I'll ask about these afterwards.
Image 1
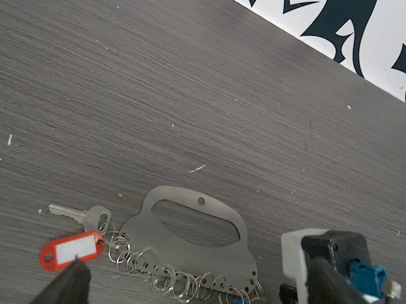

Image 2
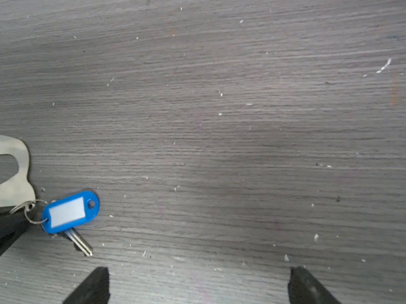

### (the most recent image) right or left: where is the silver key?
left

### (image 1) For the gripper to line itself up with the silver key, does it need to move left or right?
left

